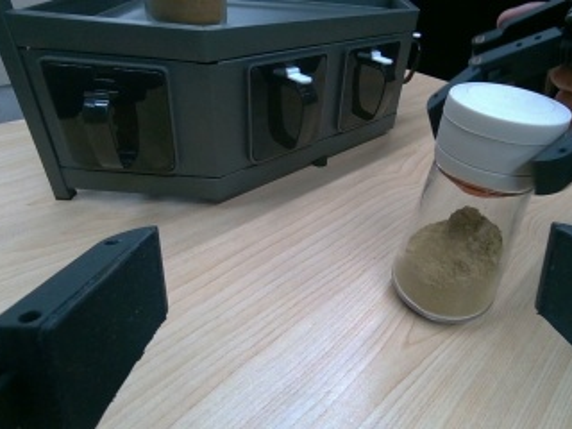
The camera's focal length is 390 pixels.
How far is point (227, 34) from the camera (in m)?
0.260
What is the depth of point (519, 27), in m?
0.260
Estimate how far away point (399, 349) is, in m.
0.223
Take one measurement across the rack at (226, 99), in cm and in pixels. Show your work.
Real span ≈ 36.6 cm
Edge pixels: (18, 100), (399, 100)
Apparent span = 399 − 18 = 381 px
